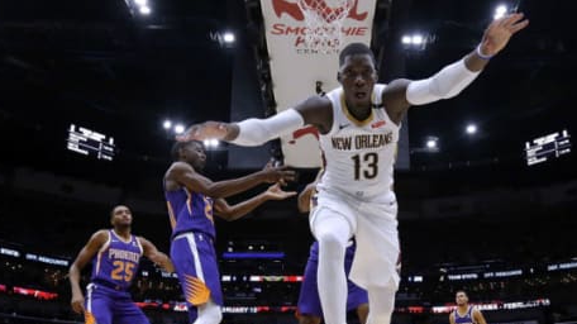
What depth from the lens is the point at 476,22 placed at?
52.8ft

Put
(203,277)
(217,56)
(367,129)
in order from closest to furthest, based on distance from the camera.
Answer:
1. (367,129)
2. (203,277)
3. (217,56)

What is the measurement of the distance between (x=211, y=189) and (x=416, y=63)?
14.6 m

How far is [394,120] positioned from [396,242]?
74 cm

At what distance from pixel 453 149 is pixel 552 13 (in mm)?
10775

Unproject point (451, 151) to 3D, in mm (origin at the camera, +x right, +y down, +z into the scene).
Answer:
(7076, -473, 26501)

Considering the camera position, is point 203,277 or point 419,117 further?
point 419,117

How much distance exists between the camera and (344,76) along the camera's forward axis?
370cm

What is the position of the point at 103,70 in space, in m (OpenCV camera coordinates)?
(-6.11, -3.02, 21.29)

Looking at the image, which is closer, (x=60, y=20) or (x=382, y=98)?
(x=382, y=98)

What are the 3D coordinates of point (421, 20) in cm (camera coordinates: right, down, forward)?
(360, -380, 1664)

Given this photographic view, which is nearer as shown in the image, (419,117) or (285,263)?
(419,117)

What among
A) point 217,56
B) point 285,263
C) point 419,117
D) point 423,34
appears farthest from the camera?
point 285,263

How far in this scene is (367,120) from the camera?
12.1ft

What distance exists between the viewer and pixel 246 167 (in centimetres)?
1170

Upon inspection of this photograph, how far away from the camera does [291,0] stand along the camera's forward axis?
859 centimetres

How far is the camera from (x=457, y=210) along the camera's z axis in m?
29.8

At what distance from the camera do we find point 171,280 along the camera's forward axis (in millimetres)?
32816

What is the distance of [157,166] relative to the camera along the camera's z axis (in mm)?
27714

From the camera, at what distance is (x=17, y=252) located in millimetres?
28721

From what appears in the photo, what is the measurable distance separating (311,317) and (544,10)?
46.0 ft

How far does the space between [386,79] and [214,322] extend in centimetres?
770

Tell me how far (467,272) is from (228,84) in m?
17.1
